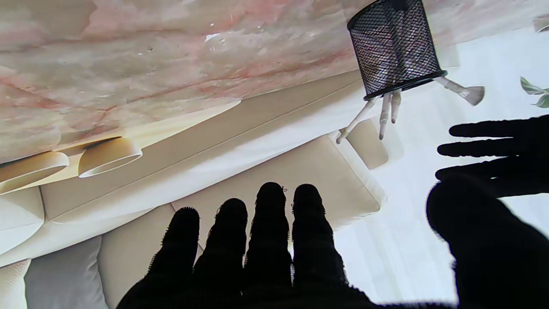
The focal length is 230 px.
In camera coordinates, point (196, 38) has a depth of 222 mm.
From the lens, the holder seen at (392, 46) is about 271 mm away.
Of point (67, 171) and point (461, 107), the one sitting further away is point (461, 107).
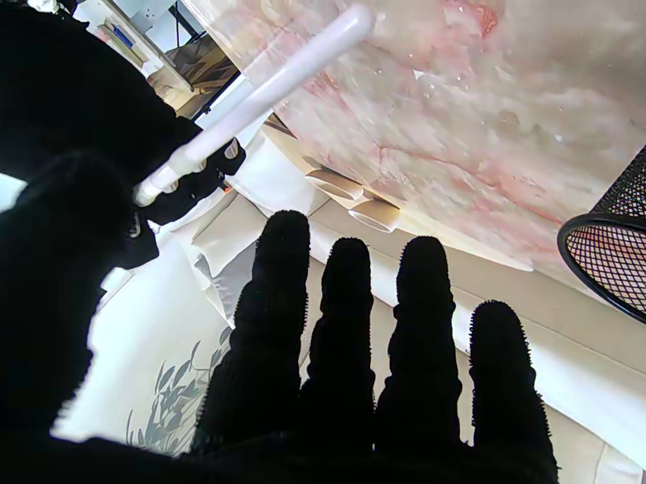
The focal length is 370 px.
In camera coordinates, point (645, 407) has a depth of 362 mm.
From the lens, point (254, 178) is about 964 mm away.
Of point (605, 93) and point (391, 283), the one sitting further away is point (391, 283).
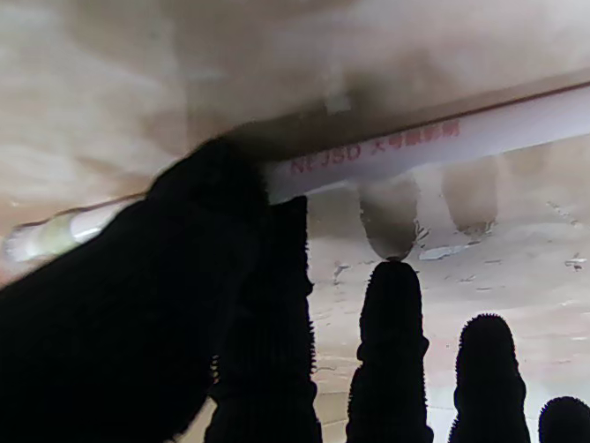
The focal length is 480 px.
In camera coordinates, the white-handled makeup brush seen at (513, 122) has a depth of 83 mm.
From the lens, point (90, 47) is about 79 mm away.
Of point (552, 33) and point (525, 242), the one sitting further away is point (525, 242).
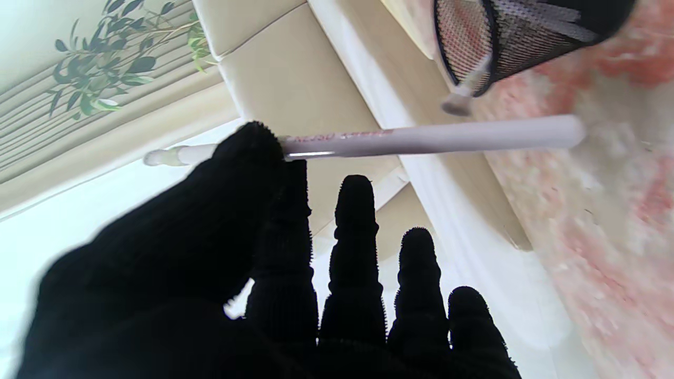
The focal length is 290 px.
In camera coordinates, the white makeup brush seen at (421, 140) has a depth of 108 mm.
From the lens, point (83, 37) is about 597 mm away.
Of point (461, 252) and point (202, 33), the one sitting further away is point (202, 33).
